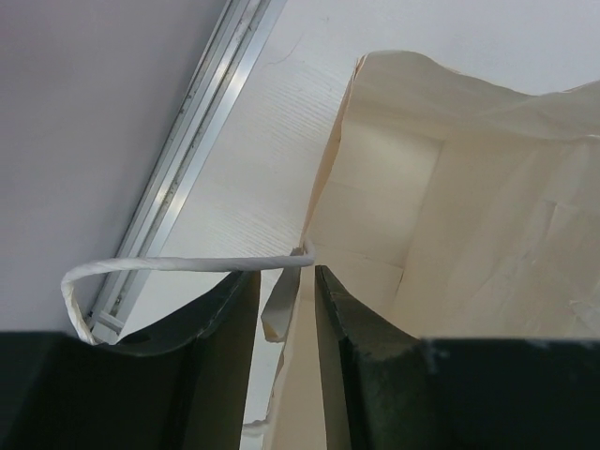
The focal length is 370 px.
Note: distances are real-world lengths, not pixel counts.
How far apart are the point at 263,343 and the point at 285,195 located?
0.178 meters

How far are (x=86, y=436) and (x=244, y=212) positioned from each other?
372mm

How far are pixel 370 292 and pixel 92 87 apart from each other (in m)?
0.324

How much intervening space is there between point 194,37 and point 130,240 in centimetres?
24.6

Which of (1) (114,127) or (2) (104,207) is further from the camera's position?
(2) (104,207)

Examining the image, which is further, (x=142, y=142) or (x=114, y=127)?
(x=142, y=142)

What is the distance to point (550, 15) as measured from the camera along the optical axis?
33.9cm

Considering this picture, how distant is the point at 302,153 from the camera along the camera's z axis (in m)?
0.385

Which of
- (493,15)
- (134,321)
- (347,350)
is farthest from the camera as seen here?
(134,321)

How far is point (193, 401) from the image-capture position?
0.061m

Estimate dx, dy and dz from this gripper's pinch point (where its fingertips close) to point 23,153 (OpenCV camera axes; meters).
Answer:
(-0.173, -0.066, 0.087)

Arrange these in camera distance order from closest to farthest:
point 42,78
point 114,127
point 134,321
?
point 42,78, point 114,127, point 134,321

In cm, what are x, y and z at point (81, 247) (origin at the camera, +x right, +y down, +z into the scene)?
(-22.4, 1.8, 37.8)

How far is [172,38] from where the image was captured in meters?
0.328

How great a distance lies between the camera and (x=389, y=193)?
388 millimetres

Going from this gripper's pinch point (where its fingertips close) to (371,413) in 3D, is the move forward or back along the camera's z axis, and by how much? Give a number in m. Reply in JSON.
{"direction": "back", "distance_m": 0.102}

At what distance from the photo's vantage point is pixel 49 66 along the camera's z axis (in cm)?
21.7

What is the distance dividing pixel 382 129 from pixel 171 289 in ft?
0.974

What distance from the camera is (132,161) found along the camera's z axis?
0.381 metres

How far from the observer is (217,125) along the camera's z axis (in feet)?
1.295

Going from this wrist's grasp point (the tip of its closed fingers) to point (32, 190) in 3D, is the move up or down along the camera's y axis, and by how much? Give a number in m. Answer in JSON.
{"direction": "up", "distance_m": 0.045}

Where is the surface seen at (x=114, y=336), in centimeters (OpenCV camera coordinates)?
(-23.6, 13.7, 47.0)

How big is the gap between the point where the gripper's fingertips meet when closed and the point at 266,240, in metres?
0.262

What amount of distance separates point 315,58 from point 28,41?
24.3 cm

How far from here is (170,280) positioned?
1.411 feet

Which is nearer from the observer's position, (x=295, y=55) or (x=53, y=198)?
(x=53, y=198)

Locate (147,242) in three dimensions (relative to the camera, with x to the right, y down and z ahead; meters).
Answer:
(-0.178, 0.016, 0.434)
